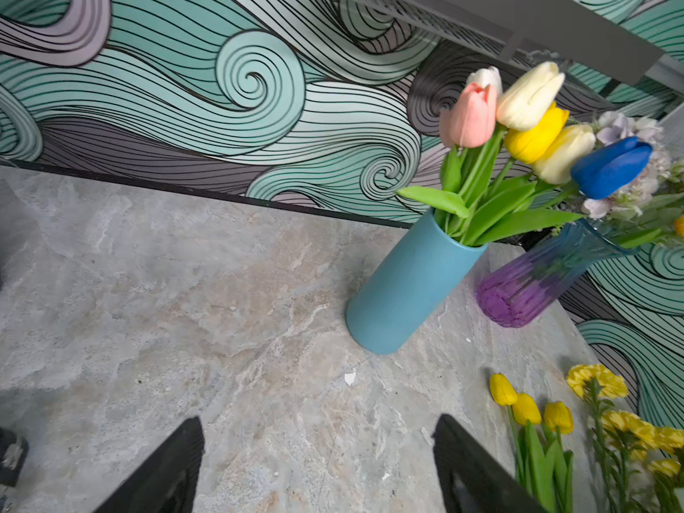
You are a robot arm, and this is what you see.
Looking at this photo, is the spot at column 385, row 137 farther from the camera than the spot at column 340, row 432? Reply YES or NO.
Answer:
YES.
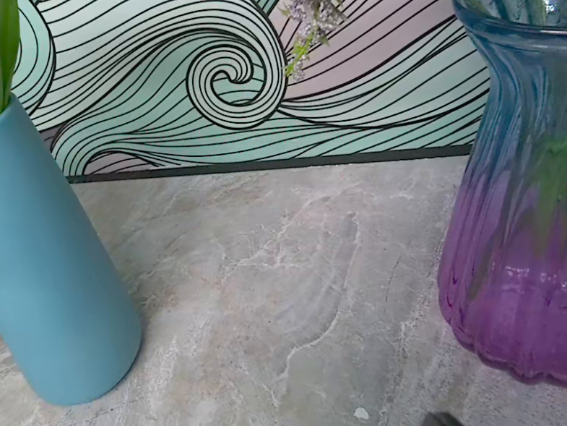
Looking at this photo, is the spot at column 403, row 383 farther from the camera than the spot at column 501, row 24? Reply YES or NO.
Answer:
YES.
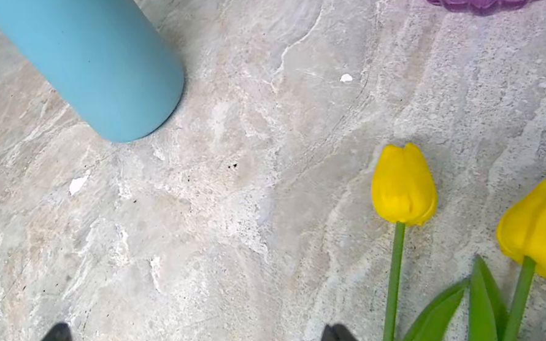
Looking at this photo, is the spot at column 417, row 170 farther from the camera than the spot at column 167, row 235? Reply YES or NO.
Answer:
NO.
